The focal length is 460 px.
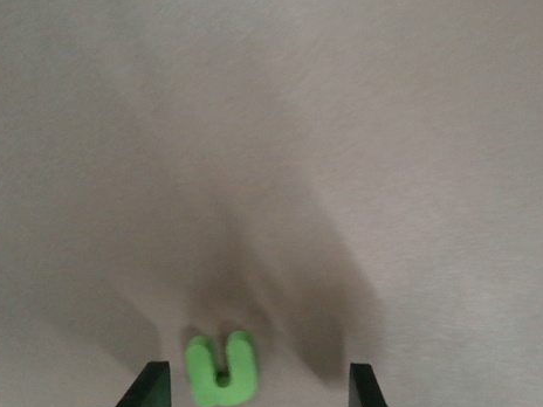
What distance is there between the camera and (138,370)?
15.9 cm

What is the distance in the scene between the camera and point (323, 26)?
14.5 centimetres

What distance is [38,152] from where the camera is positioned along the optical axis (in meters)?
0.152

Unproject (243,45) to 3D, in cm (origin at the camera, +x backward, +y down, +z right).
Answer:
(-14.7, -5.0, -0.9)

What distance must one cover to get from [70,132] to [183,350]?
0.083 meters

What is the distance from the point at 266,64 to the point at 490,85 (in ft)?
0.238

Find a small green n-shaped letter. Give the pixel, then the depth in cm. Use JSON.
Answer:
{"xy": [220, 368], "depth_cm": 15.7}

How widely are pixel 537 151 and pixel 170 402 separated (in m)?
0.151

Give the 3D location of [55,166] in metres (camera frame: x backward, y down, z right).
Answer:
(-0.153, -0.012, -0.071)

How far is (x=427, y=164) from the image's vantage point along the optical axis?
5.86 inches

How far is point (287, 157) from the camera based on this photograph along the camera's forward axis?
0.150 metres

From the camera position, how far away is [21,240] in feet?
0.510

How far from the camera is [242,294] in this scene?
0.155 metres

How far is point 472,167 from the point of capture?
148mm

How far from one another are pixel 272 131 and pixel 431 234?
64 mm
